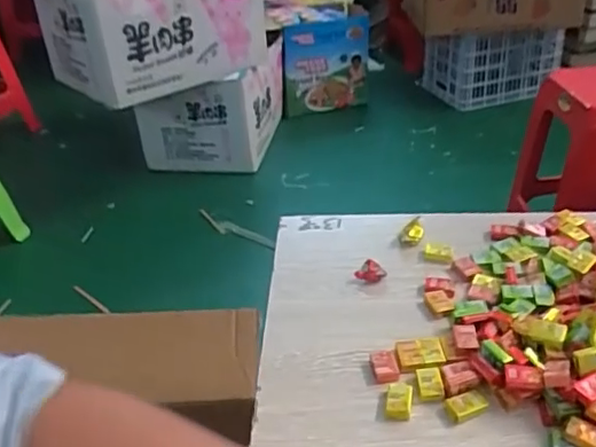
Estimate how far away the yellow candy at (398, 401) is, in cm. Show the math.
Endpoints: (398, 381), (398, 421)
True span: about 2.8 cm
Span in the image = 421 - 381 = 40 px
Focal length: about 650 px
Depth = focal length * true span / span in the image = 650 * 2.8 / 40 = 45.5 cm
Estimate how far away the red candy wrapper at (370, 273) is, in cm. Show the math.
Endpoints: (378, 262), (360, 281)
True span: about 2.3 cm
Span in the image = sqrt((378 - 360)^2 + (281 - 262)^2) = 26 px
Depth = focal length * true span / span in the image = 650 * 2.3 / 26 = 57.5 cm
